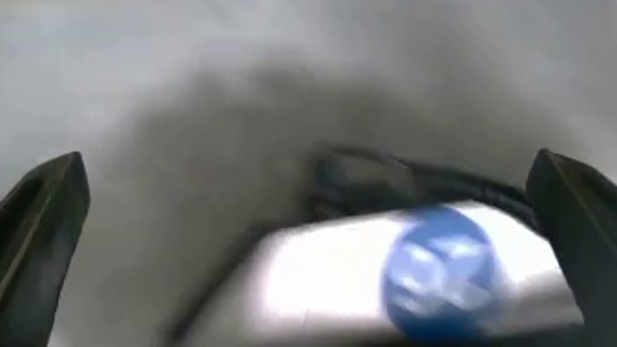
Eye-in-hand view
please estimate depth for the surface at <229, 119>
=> From where the picture was taken, the surface at <229, 119> is about 63.5 centimeters away.
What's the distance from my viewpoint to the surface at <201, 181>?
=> In this image, the depth of the surface at <201, 181> is roughly 63.7 centimeters.
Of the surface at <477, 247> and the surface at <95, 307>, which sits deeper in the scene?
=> Between the surface at <477, 247> and the surface at <95, 307>, the one lying at greater depth is the surface at <95, 307>.
